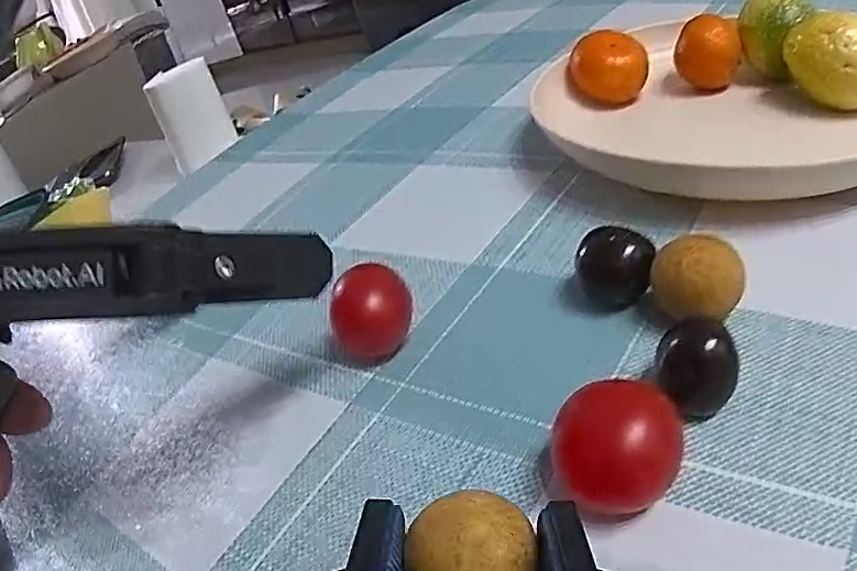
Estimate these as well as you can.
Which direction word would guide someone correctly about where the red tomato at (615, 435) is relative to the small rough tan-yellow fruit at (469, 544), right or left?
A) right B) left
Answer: A
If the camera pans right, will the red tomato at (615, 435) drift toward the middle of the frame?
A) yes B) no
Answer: A
